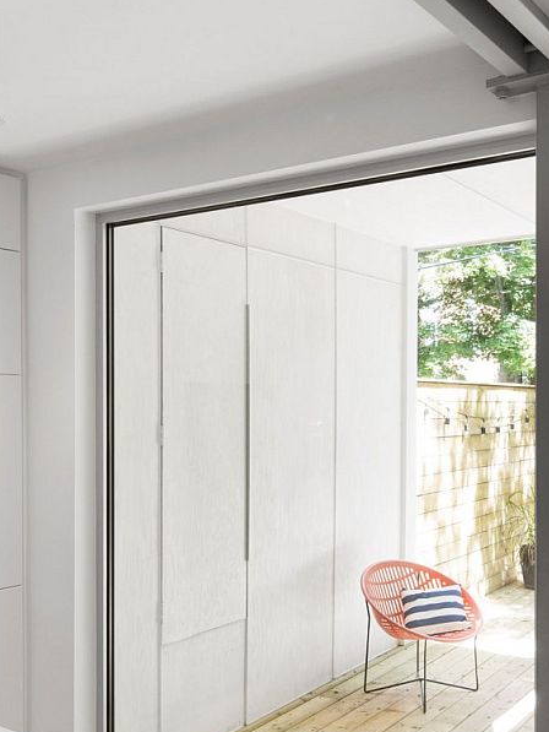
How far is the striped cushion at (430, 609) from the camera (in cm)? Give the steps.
Opposite edges: (402, 609), (465, 609)
Physical size ~ 18.4 cm
Apparent size = 465 - 402 = 63 px
Focal length ~ 890 px
Distance = focal length * physical size / apparent size = 890 * 18.4 / 63 = 259.9 cm
